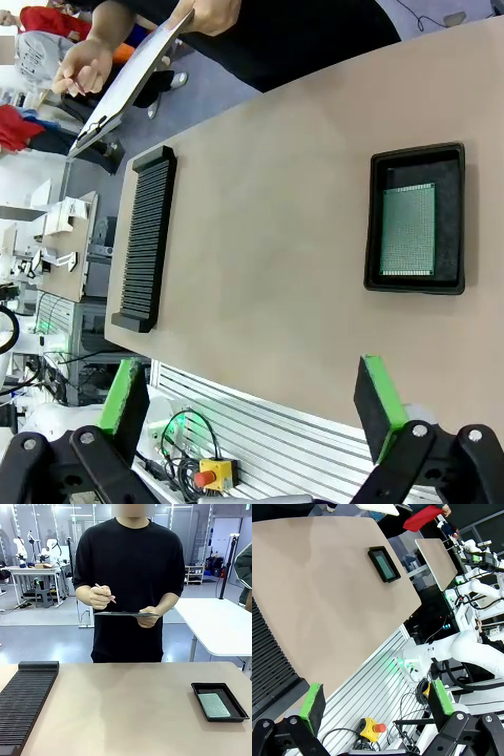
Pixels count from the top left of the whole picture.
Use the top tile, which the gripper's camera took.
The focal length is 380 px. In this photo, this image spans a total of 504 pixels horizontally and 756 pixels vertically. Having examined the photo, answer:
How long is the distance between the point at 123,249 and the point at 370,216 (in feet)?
2.632

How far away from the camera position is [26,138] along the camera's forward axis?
3190 mm

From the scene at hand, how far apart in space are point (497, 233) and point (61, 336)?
81.08 inches

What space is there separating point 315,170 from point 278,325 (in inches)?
10.48

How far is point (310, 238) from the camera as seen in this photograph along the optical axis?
0.606 m

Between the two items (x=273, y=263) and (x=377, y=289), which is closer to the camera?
(x=377, y=289)

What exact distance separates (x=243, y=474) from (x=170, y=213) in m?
0.678

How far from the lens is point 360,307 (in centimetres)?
52.0

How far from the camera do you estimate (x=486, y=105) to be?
0.411m

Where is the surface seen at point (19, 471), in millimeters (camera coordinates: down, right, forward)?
(56, -59, 72)

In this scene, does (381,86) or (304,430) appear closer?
(381,86)

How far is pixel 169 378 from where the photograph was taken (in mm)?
1091

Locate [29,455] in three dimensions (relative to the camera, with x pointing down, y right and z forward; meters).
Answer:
(0.054, -0.059, 0.078)

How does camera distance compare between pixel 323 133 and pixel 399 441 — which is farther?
pixel 323 133

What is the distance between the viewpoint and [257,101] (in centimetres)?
75.6

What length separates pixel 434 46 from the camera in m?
0.475

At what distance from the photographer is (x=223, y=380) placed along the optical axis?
700 millimetres
